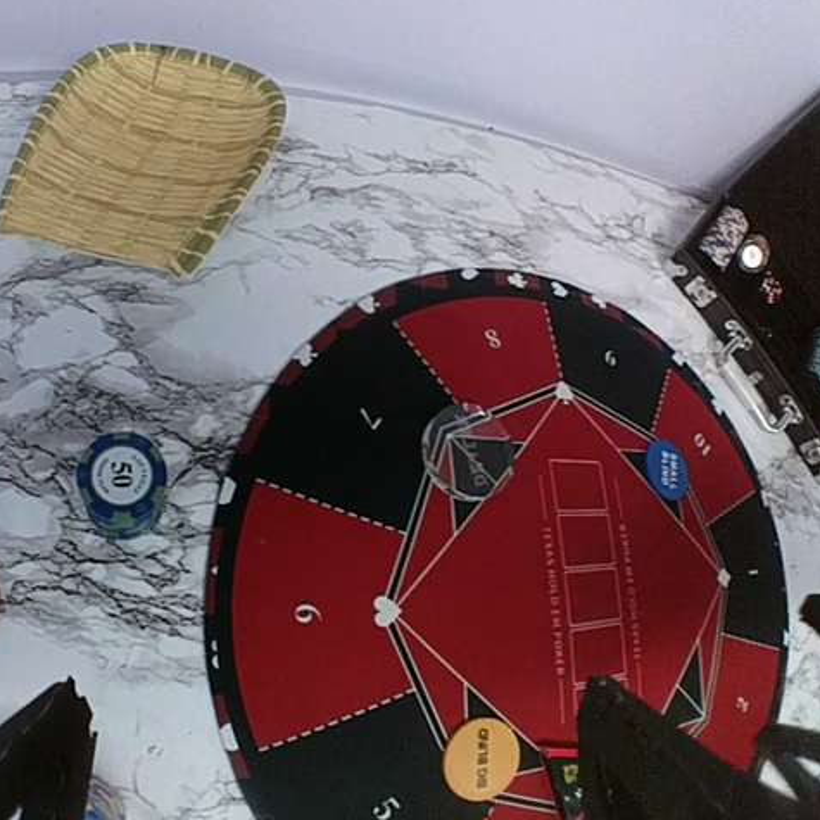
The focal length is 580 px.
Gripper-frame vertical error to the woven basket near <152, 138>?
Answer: Up by 0.113 meters.
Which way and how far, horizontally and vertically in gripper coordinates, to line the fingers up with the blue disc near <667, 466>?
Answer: Right by 0.257 meters; down by 0.111 meters.
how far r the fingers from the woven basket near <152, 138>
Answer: About 0.401 meters.
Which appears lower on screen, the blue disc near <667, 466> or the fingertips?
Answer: The fingertips.
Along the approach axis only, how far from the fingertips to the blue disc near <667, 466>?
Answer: About 0.280 meters.
